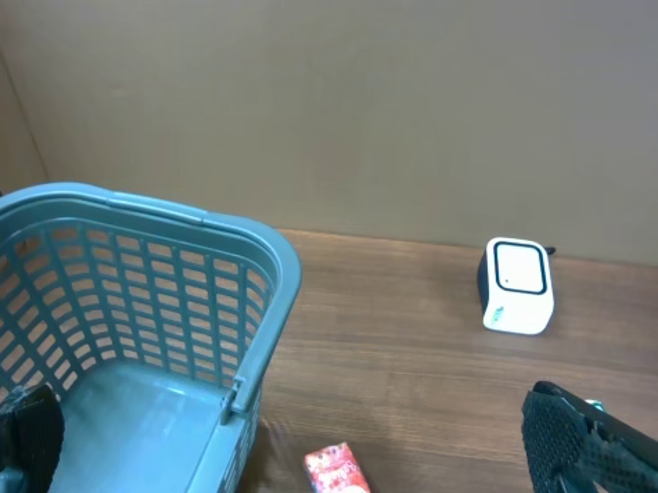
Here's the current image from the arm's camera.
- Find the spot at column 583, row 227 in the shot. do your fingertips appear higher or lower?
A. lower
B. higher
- A.
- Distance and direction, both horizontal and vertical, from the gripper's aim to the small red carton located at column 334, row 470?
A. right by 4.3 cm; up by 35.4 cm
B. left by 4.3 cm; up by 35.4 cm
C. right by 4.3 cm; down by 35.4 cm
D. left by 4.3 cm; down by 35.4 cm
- C.
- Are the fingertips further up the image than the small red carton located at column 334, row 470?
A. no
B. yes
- B.
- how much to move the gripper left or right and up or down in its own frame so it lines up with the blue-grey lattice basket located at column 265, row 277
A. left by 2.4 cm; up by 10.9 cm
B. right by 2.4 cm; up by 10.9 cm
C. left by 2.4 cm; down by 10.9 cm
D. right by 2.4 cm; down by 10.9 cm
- C.
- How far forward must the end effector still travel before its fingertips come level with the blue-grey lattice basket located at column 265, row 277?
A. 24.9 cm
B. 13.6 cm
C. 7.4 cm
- A.
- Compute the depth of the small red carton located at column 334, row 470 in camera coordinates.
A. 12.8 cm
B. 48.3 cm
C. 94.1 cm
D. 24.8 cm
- B.
